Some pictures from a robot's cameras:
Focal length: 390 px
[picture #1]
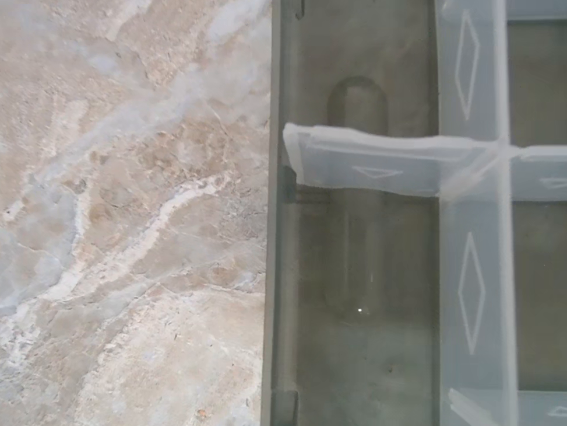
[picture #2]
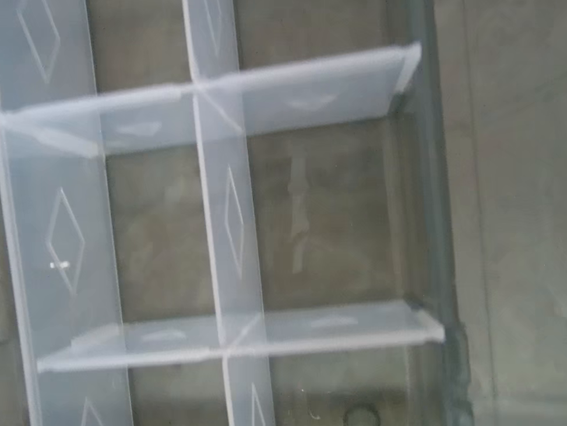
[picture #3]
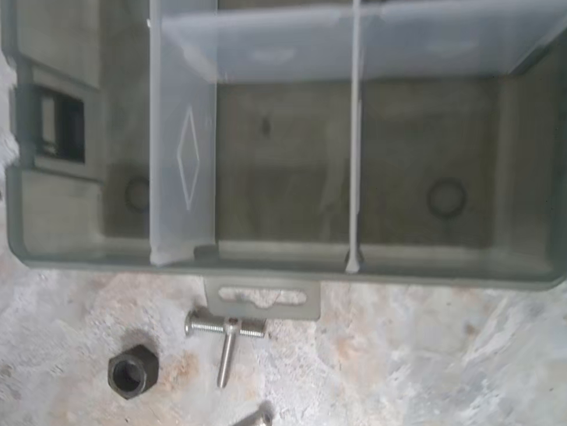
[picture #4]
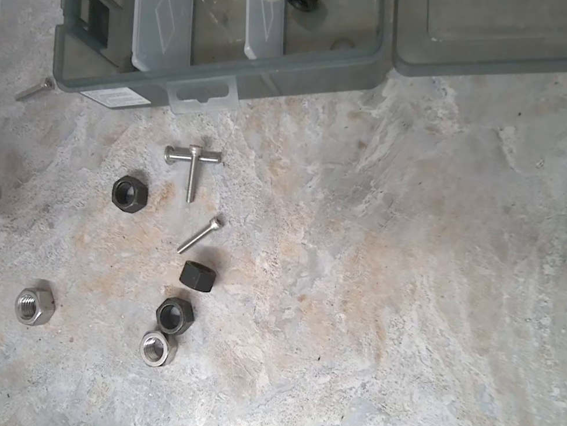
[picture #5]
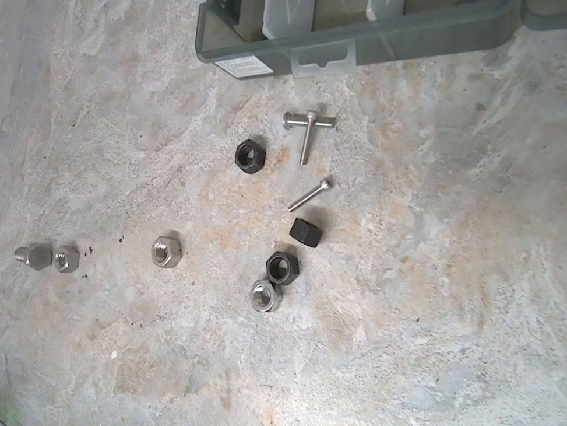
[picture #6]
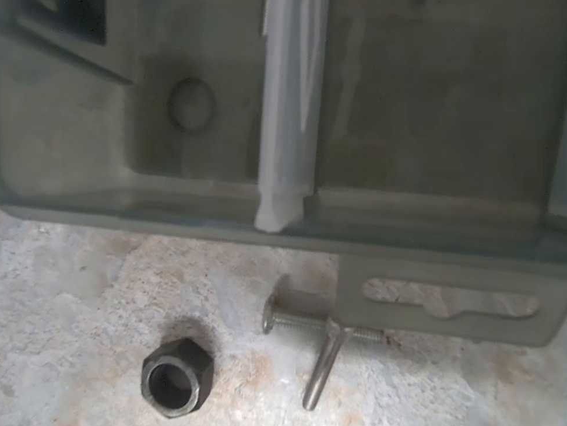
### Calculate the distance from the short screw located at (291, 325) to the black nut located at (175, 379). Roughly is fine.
Approx. 4 centimeters

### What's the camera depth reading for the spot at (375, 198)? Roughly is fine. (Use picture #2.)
Approx. 17 centimeters

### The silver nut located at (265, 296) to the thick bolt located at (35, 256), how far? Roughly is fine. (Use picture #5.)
Approx. 29 centimeters

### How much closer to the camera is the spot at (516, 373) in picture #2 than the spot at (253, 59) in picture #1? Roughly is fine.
3 centimeters

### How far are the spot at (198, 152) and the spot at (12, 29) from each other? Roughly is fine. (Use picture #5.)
Approx. 38 centimeters

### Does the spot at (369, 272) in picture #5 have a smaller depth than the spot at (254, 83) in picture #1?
No

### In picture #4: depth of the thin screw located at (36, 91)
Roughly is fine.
Approx. 32 centimeters

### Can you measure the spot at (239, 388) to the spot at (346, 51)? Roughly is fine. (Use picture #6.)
Approx. 11 centimeters

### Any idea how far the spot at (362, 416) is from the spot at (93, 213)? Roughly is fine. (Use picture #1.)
Approx. 14 centimeters

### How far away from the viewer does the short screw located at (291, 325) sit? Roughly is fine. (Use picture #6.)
Approx. 12 centimeters

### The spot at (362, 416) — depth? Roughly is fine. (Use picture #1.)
Approx. 15 centimeters

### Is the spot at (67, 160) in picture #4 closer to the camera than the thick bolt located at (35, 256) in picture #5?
Yes

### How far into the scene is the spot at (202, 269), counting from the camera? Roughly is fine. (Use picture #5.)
Approx. 33 centimeters

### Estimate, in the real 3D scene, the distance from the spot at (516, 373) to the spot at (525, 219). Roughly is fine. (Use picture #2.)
Approx. 6 centimeters

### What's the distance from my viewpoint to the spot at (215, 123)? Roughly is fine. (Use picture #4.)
Approx. 27 centimeters

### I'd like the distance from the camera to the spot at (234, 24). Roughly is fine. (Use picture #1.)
Approx. 19 centimeters

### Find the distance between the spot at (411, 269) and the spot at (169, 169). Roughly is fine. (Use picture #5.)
Approx. 23 centimeters

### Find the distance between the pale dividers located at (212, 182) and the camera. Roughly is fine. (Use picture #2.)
Approx. 13 centimeters

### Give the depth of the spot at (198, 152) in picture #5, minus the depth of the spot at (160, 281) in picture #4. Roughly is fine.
8 centimeters

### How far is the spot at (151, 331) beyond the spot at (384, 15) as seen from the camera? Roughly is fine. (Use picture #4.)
Approx. 6 centimeters

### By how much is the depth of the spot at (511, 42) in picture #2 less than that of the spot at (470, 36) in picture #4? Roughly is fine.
7 centimeters

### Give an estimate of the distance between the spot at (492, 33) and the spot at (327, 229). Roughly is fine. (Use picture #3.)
Approx. 9 centimeters

